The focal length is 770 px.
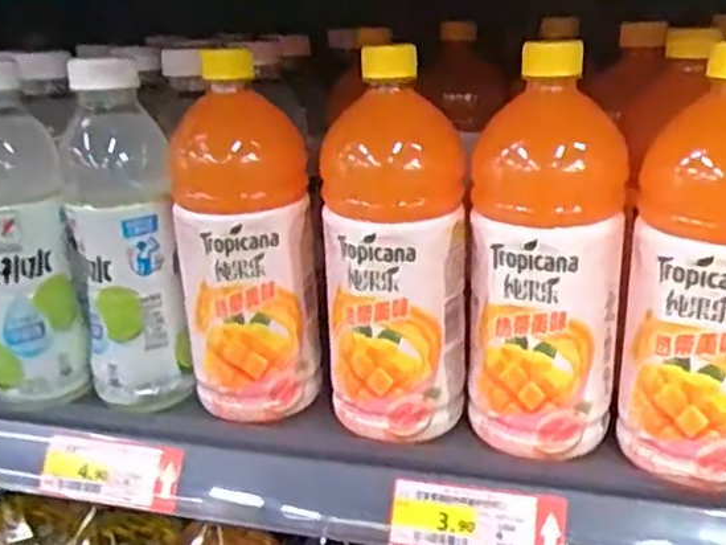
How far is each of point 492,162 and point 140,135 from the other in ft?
0.70

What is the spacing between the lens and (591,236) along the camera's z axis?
394mm

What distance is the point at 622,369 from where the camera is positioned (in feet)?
1.43

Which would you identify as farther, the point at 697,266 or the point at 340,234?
the point at 340,234

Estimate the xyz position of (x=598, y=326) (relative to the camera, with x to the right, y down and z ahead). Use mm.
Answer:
(129, 29, 419)

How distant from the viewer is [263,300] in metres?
0.46

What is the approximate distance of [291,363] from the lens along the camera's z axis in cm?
48.1

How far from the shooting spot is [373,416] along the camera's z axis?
45.7 cm

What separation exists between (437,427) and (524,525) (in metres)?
0.07

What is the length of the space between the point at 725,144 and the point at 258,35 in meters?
0.36

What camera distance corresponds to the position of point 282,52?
1.929ft

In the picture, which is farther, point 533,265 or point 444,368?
point 444,368

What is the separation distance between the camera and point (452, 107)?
64.4cm

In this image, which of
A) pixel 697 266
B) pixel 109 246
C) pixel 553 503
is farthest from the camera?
pixel 109 246

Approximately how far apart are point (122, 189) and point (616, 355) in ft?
1.00

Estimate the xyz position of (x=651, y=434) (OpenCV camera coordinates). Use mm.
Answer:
(154, 87, 410)

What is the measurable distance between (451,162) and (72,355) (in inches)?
11.32

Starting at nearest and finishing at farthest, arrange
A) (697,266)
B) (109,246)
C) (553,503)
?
(697,266) → (553,503) → (109,246)

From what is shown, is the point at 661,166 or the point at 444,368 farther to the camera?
the point at 444,368

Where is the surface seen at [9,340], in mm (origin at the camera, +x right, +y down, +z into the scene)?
(-227, 44, 492)

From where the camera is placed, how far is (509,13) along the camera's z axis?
0.62 m

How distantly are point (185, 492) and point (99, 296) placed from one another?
0.13m

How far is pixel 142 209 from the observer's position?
0.46 metres
